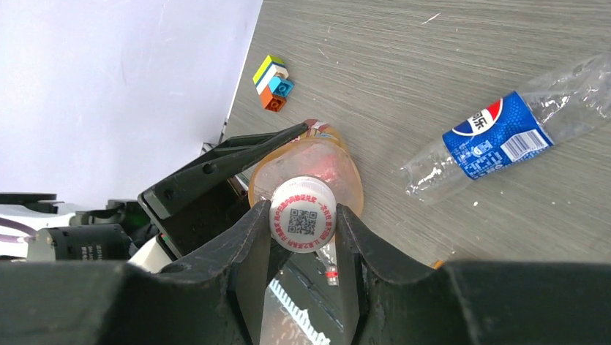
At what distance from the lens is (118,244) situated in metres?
0.253

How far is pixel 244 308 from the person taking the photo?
0.278 feet

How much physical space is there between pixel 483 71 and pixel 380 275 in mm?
368

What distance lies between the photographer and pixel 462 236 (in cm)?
35.7

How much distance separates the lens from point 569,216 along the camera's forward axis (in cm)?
28.8

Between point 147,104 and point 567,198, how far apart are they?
2.531 ft

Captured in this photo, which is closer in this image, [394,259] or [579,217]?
[394,259]

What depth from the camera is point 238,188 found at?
286 mm

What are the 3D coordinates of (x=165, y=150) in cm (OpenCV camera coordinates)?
(-35.6, -5.6, 80.3)

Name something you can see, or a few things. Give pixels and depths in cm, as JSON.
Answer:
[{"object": "white bottle cap", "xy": [303, 215], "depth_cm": 13.4}]

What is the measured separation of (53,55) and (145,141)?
0.784 feet

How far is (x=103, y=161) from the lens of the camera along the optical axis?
0.726 meters

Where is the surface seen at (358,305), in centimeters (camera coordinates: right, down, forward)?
(1.3, 3.3, 7.9)

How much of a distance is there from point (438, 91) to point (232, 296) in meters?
0.389

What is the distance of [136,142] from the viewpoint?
75.1cm

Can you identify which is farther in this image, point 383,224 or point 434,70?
point 383,224

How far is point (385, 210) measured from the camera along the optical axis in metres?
0.435
